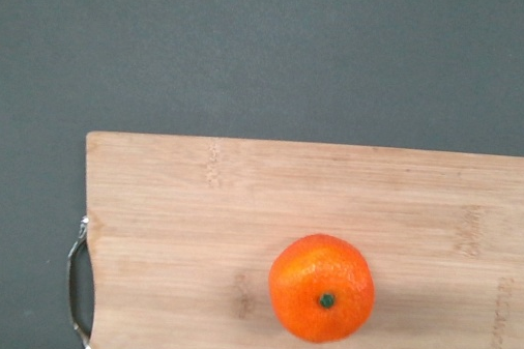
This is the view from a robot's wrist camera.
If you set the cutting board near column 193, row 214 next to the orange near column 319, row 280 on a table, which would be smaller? The orange.
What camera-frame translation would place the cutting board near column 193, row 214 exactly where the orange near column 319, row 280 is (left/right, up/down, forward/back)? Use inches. 3.4in right; 1.6in down; 2.0in back.
